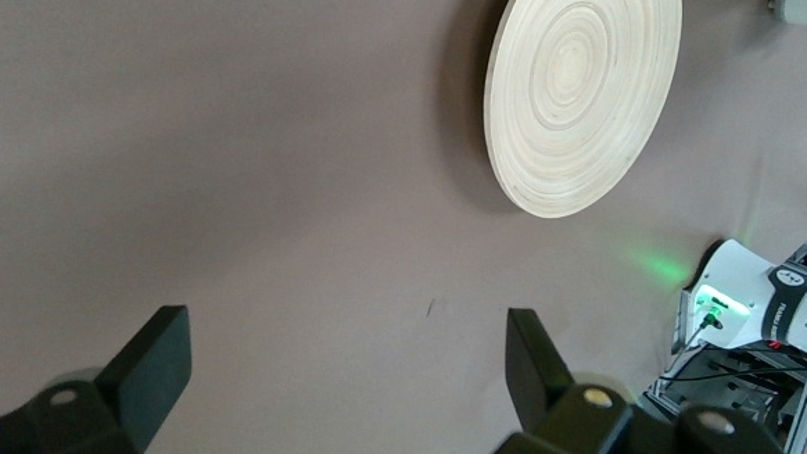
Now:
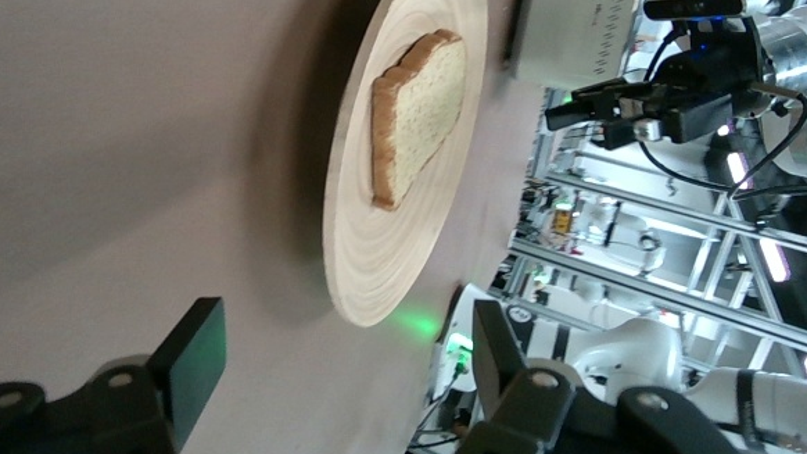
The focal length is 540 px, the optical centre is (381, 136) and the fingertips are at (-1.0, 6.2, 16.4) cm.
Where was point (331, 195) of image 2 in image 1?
[486, 110]
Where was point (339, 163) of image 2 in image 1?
[491, 87]
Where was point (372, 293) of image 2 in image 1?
[550, 196]
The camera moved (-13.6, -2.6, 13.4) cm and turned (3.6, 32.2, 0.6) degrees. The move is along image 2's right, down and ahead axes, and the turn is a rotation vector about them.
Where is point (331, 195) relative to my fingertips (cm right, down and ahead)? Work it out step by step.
Same point in image 1: (486, 110)
Lens distortion: small
Without the rotation = (486, 110) rotated by (-3.6, -32.2, -0.6) degrees = (171, 145)
Disparity in x = 171 - 331 = -160 px
Pixels from centre = 171 - 381 = -210 px
Depth = (focal length · move right - pixels from centre · move ahead) / disparity = (540 · (-13.6) - (-210) · 13.4) / (-160) = (-7344 - (-2814)) / (-160) = -4530 / (-160) = 28.3 cm
Right of the camera = (x - centre x) · depth / focal length = (331 - 381) · 28.3 / 540 = -2.6 cm
Down from the camera = (y - centre y) · depth / focal length = (195 - 136) · 28.3 / 540 = 3.1 cm
Offset = (right, down, depth) - fingertips = (-2.6, 3.1, 28.3) - (-1.0, 6.2, 16.4) = (-1.6, -3.1, 11.9) cm
Between the fingers? no
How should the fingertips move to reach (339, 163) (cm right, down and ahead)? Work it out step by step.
Same point in image 1: (491, 87)
Lens distortion: small
Without the rotation = (491, 87) rotated by (-3.6, -32.2, -0.6) degrees = (177, 121)
Disparity in x = 177 - 339 = -162 px
Pixels from centre = 177 - 381 = -204 px
Depth = (focal length · move right - pixels from centre · move ahead) / disparity = (540 · (-13.6) - (-204) · 13.4) / (-162) = (-7344 - (-2733.6)) / (-162) = -4610.4 / (-162) = 28.5 cm
Right of the camera = (x - centre x) · depth / focal length = (339 - 381) · 28.5 / 540 = -2.2 cm
Down from the camera = (y - centre y) · depth / focal length = (163 - 136) · 28.5 / 540 = 1.4 cm
Offset = (right, down, depth) - fingertips = (-2.2, 1.4, 28.5) - (-1.0, 6.2, 16.4) = (-1.2, -4.8, 12.1) cm
Between the fingers? no
